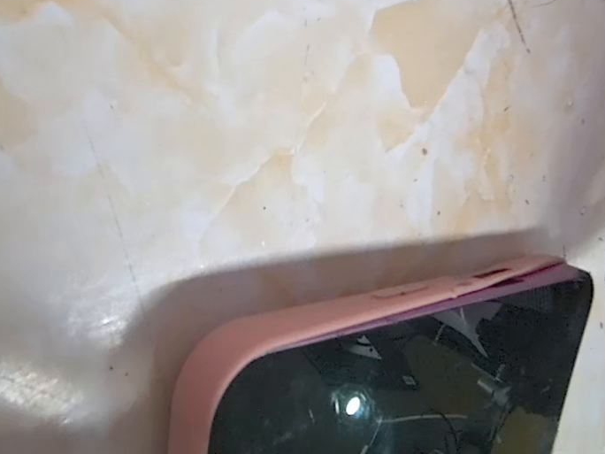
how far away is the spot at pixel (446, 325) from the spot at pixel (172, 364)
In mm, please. about 69 millimetres
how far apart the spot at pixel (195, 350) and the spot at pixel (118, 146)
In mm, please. about 38 millimetres
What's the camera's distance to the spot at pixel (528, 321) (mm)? about 176 millimetres
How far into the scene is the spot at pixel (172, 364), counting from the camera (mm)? about 110 millimetres
